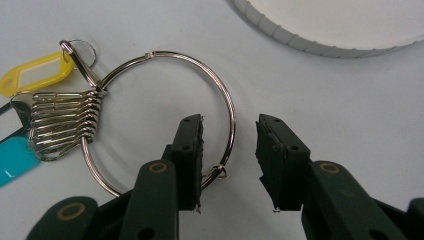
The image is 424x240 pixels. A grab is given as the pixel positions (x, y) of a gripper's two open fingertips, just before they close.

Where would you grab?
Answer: [[205, 132], [253, 141]]

